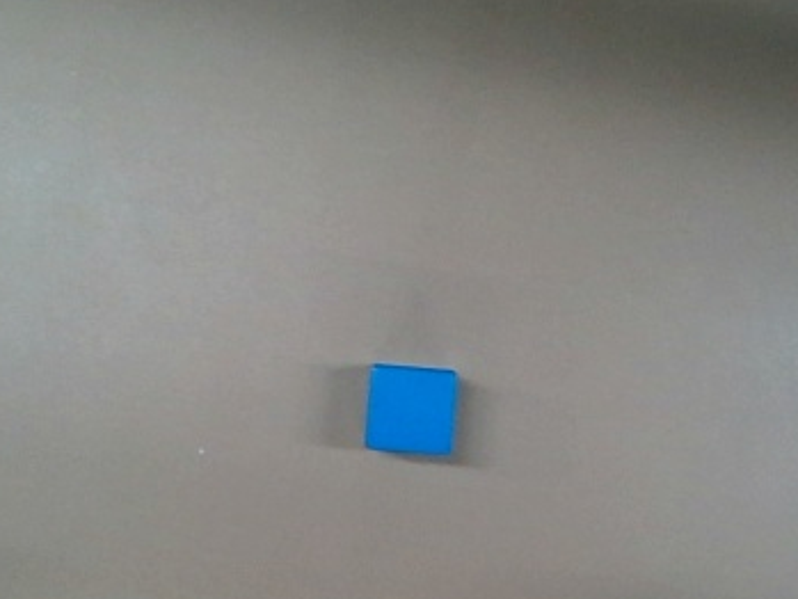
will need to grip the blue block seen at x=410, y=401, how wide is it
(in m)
0.051 m or so.

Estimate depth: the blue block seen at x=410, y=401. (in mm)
Estimated at 516 mm.

